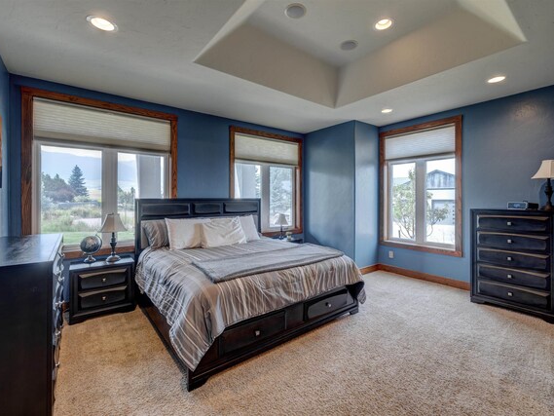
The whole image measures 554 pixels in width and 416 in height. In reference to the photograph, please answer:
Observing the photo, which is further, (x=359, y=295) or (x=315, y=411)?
(x=359, y=295)

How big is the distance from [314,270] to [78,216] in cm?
293

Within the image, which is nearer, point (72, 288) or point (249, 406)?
point (249, 406)

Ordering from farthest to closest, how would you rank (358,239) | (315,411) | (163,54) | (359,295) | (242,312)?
(358,239) > (359,295) > (163,54) > (242,312) > (315,411)

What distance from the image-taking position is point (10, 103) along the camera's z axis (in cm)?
299

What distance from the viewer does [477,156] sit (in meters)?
3.67

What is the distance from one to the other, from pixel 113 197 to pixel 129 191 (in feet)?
0.65

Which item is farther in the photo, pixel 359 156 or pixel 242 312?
pixel 359 156

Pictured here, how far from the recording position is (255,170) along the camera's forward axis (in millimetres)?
4981

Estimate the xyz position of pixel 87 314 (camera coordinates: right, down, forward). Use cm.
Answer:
(-200, 112, 299)

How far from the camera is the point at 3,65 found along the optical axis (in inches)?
109

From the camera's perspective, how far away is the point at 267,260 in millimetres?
2635

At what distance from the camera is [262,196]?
16.6 ft

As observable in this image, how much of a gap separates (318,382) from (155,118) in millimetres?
3692

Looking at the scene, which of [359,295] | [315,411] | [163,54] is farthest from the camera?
[359,295]

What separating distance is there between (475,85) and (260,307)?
3.38m

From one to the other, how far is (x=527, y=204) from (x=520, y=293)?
3.34 feet

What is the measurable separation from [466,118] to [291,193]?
309cm

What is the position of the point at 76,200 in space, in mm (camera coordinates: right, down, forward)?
(-2415, -96, 3427)

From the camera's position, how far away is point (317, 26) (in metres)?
2.80

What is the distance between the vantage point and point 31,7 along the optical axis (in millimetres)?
1986

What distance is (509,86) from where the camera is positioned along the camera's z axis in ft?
10.1

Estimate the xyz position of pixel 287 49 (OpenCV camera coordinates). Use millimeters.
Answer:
(131, -1839, 3178)
